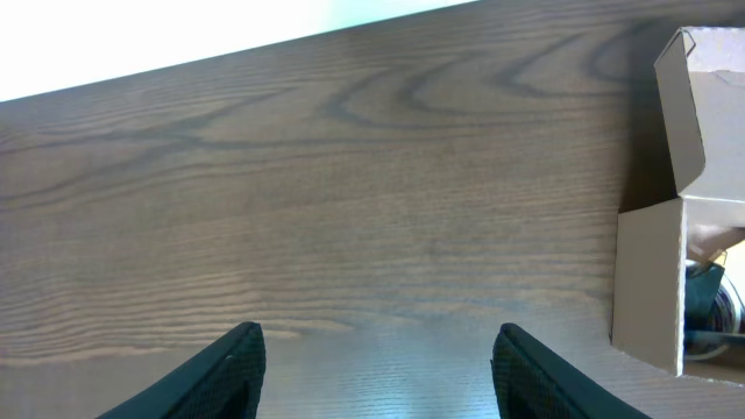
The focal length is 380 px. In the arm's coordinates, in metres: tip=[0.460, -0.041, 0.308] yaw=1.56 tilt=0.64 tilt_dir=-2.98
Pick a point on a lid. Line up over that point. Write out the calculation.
Lid: pixel (700, 65)
Going straight down, the gripper lands at: (411, 291)
Offset right in the image ≈ 0.262 m
Offset up in the image ≈ 0.204 m
Image right, in the arm's axes = (cos(yaw), sin(yaw)) = (cos(1.56), sin(1.56)) = (0.011, 1.000)
Image up, in the arm's axes = (-sin(yaw), cos(yaw)) = (-1.000, 0.011)
Move = offset right · image right + offset up · image up = 0.262 · (0.011, 1.000) + 0.204 · (-1.000, 0.011) = (-0.201, 0.264) m
Goal = tip + move = (0.460, -0.041) + (-0.201, 0.264) = (0.259, 0.223) m
Distance to move = √((-0.201)² + 0.264²) = 0.332 m
Lined up before moving (within 0.02 m)? 0.332 ≥ 0.02, so no
